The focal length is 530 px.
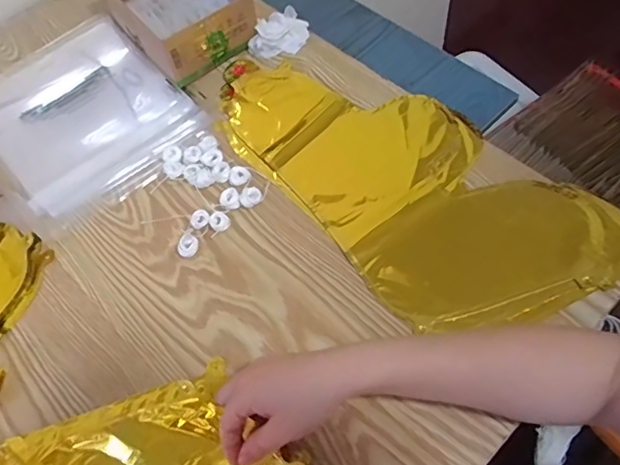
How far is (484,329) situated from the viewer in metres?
0.467

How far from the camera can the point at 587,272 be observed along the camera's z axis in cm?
48.8

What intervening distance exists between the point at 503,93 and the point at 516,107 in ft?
1.961

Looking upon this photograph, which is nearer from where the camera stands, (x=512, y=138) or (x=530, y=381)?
(x=530, y=381)

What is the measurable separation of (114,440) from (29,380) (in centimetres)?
11.2

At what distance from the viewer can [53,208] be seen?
22.51 inches

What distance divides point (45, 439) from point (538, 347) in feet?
1.331

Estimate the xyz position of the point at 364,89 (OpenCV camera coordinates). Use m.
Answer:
(0.065, -0.168, 0.625)

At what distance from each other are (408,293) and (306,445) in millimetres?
160

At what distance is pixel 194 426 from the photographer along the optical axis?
17.04 inches

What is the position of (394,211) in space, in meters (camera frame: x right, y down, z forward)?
(0.086, -0.022, 0.536)

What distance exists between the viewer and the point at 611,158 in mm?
906

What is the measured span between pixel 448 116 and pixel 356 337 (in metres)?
0.283

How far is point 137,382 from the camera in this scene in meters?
0.470

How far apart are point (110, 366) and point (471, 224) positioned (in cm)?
36.0

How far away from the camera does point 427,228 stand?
51.7 cm

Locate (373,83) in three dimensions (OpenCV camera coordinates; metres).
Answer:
(0.076, -0.177, 0.630)

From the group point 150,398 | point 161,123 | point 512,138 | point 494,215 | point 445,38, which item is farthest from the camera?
point 445,38

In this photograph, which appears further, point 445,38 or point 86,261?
point 445,38

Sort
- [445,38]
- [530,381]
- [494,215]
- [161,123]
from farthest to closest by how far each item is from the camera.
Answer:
[445,38]
[161,123]
[494,215]
[530,381]

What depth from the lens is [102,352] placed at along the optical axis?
1.598ft

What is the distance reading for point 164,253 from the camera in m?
0.534
